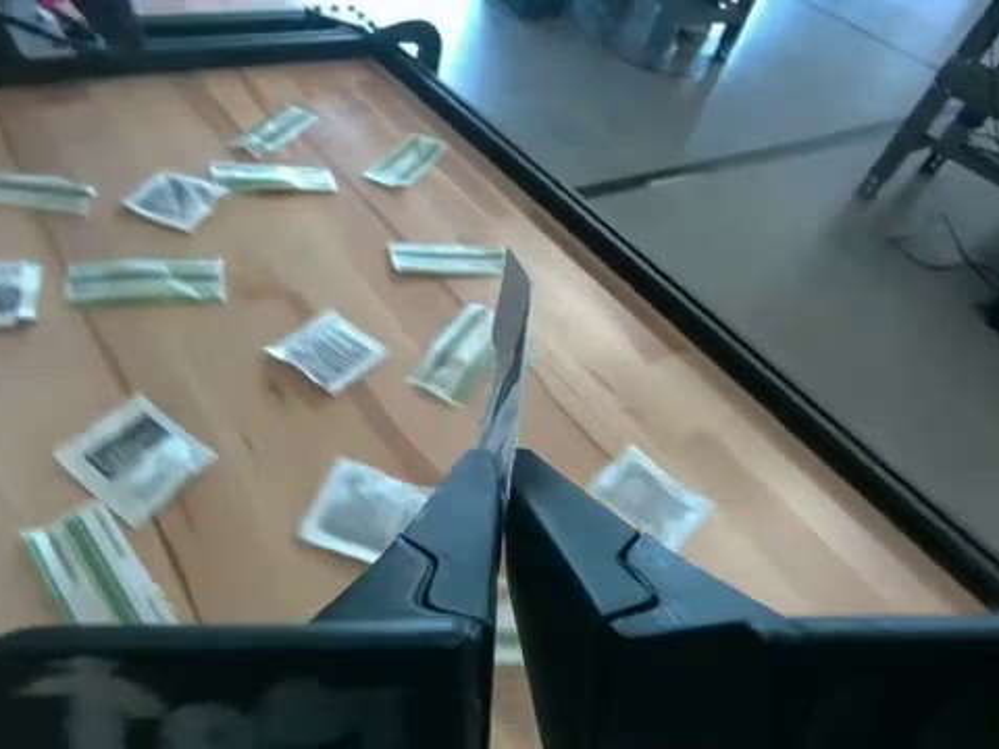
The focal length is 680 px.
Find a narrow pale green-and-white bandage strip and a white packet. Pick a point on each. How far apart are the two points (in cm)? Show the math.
Narrow pale green-and-white bandage strip: pixel (107, 591), depth ~ 28.1 cm
White packet: pixel (134, 458), depth ~ 32.7 cm
Gap in the image plane ~ 5.1 cm
Depth gap = 32.7 - 28.1 = 4.6 cm
Total distance = sqrt(gap in the image plane**2 + depth gap**2) = sqrt(5.1**2 + 4.6**2) = 6.9 cm
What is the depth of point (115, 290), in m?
0.400
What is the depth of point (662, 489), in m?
0.379
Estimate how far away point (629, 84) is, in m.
3.063
